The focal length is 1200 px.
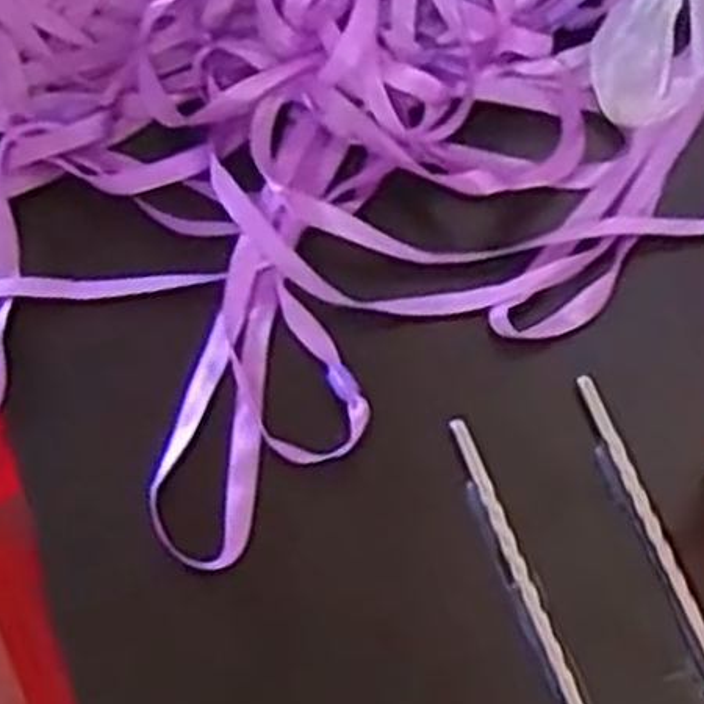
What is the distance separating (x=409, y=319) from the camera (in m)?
0.457

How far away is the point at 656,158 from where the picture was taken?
48.5 cm

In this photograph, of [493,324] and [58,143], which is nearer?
[493,324]

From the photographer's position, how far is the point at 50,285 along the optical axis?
471mm

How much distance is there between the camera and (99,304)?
470 mm

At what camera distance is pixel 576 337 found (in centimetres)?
44.9

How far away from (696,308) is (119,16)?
26.6 cm

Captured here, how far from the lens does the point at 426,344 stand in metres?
0.451

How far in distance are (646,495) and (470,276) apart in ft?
0.355

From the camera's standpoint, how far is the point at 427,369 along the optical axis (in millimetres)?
445

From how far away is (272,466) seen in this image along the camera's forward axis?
43.4 cm

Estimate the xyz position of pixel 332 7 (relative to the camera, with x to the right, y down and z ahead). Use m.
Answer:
(-0.007, -0.133, 0.475)

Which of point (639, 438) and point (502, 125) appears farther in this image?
point (502, 125)

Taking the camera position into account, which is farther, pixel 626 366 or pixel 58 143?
pixel 58 143

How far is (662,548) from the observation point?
15.97 inches

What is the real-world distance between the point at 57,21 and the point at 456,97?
168 mm

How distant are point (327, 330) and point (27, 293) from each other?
0.120 meters

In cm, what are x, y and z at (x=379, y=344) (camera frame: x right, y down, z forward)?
(1.0, -0.2, 45.3)

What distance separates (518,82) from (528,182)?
0.049 meters

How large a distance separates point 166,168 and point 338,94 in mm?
75

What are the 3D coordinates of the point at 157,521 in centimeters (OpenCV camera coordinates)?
(-6.8, 5.9, 41.8)
